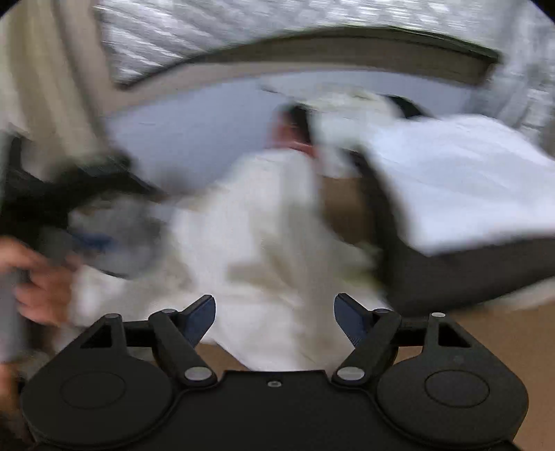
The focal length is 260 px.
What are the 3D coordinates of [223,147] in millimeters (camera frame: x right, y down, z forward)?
(-164, -337, 842)

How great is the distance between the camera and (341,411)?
46 millimetres

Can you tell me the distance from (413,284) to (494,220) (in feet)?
0.36

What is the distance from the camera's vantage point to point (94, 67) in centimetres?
60.6

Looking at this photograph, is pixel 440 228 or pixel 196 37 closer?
pixel 440 228

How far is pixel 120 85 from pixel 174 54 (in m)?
0.26

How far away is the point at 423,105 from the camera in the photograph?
25.77 inches

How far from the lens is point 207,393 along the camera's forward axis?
52 mm

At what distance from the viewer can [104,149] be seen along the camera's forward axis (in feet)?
2.72

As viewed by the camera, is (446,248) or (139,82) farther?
(139,82)

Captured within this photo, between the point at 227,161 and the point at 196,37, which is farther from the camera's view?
the point at 227,161

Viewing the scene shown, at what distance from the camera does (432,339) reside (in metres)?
0.07

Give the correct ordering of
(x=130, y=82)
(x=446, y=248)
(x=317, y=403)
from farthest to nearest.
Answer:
(x=130, y=82) → (x=446, y=248) → (x=317, y=403)

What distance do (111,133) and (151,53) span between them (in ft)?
1.25

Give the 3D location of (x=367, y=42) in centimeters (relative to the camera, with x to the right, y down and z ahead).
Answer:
(27.3, -57.9, 53.8)

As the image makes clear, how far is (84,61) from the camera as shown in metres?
0.58

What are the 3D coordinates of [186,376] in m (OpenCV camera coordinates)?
(-0.021, 0.032, 0.056)

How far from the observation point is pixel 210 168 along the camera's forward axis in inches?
35.61

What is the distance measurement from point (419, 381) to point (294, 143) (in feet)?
1.83

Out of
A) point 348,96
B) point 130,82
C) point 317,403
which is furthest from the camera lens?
point 130,82

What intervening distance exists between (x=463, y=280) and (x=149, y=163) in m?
1.03

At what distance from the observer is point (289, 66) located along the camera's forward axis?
0.63 m

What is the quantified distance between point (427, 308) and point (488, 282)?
0.07m
